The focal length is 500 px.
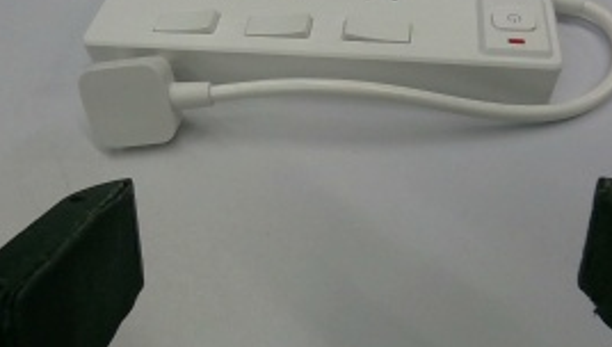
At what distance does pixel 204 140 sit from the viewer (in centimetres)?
22.3

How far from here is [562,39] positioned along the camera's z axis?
0.239 metres

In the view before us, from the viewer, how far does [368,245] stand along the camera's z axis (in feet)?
0.616

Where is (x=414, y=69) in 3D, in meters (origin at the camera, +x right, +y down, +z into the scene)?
(0.046, -0.044, 0.209)

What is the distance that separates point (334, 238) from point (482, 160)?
0.231 feet

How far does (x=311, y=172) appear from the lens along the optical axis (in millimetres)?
209

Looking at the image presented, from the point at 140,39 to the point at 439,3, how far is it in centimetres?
13.7

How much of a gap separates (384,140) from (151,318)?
117 millimetres

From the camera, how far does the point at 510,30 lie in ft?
0.678

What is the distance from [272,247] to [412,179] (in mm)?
63

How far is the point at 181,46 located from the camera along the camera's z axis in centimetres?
22.3

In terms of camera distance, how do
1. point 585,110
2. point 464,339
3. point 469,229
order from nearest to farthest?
1. point 464,339
2. point 469,229
3. point 585,110

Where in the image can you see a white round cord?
(425, 99)

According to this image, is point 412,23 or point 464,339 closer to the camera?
point 464,339

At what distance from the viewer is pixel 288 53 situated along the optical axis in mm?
214

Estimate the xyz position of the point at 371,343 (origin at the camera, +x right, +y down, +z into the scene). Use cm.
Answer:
(2.2, 5.7, 16.8)

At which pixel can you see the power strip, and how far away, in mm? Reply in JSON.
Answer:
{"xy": [334, 5], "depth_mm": 228}

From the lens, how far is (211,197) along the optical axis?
0.674 ft

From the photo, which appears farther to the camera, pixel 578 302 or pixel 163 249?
pixel 163 249

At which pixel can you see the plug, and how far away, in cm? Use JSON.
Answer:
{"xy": [129, 101], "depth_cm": 20.5}
